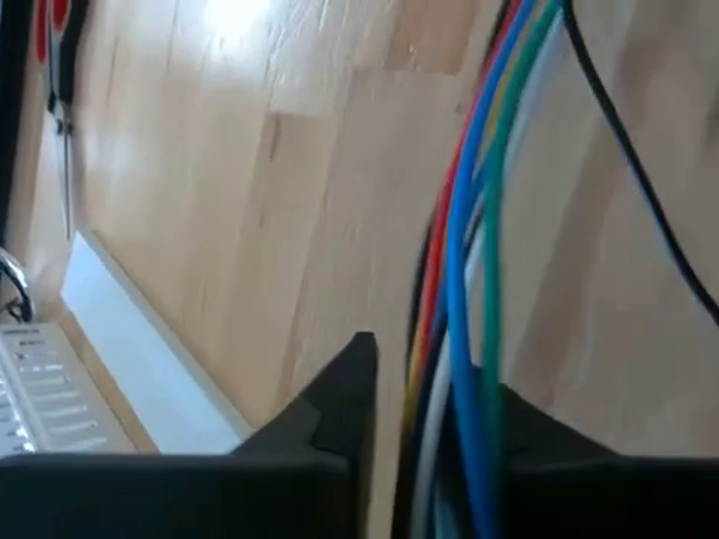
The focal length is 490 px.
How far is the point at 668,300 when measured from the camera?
4.74 inches

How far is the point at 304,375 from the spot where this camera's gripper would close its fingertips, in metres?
0.10

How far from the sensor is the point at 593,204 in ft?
0.43

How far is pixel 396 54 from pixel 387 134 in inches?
1.07

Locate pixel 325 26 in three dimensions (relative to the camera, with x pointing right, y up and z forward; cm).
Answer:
(-1.3, 9.5, 18.9)

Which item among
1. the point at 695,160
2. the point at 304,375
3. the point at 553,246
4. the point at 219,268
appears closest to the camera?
the point at 695,160

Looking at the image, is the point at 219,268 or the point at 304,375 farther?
the point at 219,268

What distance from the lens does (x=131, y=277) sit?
28.9 centimetres

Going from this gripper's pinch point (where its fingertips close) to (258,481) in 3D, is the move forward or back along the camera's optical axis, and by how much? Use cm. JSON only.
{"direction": "back", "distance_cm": 7.5}

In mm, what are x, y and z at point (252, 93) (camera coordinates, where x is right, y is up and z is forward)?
(-48, 79, 217)

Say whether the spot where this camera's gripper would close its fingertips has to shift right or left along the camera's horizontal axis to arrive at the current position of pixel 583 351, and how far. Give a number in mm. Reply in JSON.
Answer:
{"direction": "right", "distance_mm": 54}

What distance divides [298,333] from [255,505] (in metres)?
0.17

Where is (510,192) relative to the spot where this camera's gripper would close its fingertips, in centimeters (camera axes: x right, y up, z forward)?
(3.8, 4.3, 3.5)

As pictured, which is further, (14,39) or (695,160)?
(14,39)

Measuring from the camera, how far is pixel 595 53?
13.0 centimetres

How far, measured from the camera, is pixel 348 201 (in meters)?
0.18

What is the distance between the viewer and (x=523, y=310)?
5.61 inches

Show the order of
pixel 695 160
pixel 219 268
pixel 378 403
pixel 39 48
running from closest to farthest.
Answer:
1. pixel 695 160
2. pixel 378 403
3. pixel 219 268
4. pixel 39 48

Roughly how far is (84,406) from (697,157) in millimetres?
323

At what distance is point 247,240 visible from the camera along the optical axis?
8.63 inches

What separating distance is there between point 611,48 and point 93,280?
1.022 feet

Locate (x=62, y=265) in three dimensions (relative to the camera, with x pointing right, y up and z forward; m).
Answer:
(-0.224, 0.003, 0.356)

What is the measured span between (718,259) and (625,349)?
0.098 feet

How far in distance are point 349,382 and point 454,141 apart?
10.2cm

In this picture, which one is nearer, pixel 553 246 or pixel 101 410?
pixel 553 246

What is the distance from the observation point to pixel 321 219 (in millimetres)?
191

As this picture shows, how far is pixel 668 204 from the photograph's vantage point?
12.0cm
